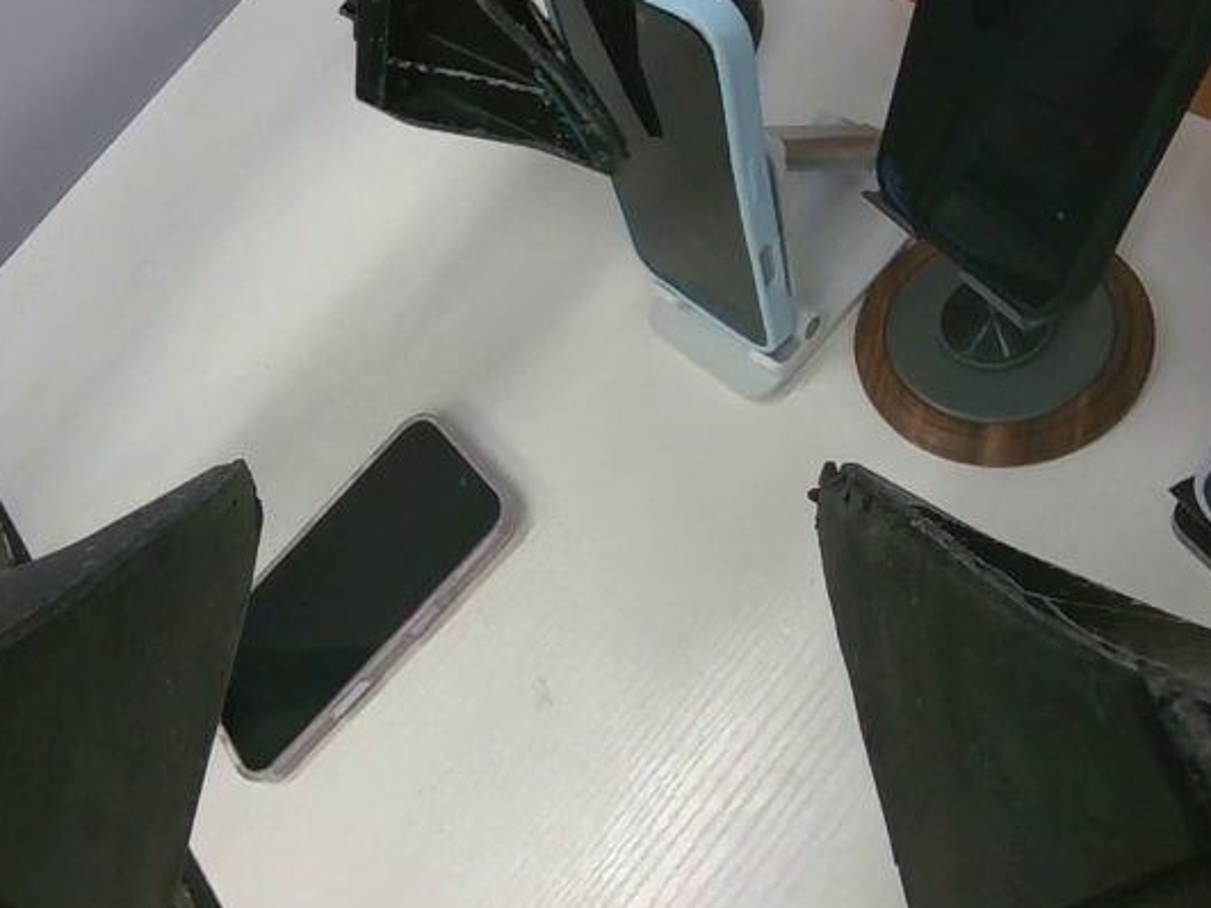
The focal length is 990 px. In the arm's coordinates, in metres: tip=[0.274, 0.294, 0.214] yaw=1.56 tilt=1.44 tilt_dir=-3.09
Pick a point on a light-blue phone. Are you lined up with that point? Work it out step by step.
Light-blue phone: at (653, 28)
Where the gripper would land if lowered straight down: (811, 731)
Error right in the image ≈ 0.011 m, after correcting for the viewing angle (in raw pixels, the point is left of the landing spot)
Error up in the image ≈ 0.146 m
Image right, in the arm's axes = (cos(yaw), sin(yaw)) = (cos(1.56), sin(1.56)) = (0.011, 1.000)
Image up, in the arm's axes = (-sin(yaw), cos(yaw)) = (-1.000, 0.011)
Move = error right × image right + error up × image up = 0.011 × (0.011, 1.000) + 0.146 × (-1.000, 0.011) = (-0.146, 0.013) m
New position = tip + move = (0.274, 0.294) + (-0.146, 0.013) = (0.128, 0.307) m
Distance to move = √((-0.146)² + 0.013²) = 0.147 m
Lined up (within 0.02 m)? 0.147 ≥ 0.02, so no
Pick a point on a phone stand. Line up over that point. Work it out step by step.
Phone stand: at (842, 238)
Where the gripper would land if lowered straight down: (811, 731)
Error right in the image ≈ 0.038 m
Error up in the image ≈ 0.178 m
Image right, in the arm's axes = (cos(yaw), sin(yaw)) = (cos(1.56), sin(1.56)) = (0.011, 1.000)
Image up, in the arm's axes = (-sin(yaw), cos(yaw)) = (-1.000, 0.011)
Move = error right × image right + error up × image up = 0.038 × (0.011, 1.000) + 0.178 × (-1.000, 0.011) = (-0.178, 0.040) m
New position = tip + move = (0.274, 0.294) + (-0.178, 0.040) = (0.096, 0.334) m
Distance to move = √((-0.178)² + 0.040²) = 0.182 m
Lined up before the move (within 0.02 m)? 0.182 ≥ 0.02, so no
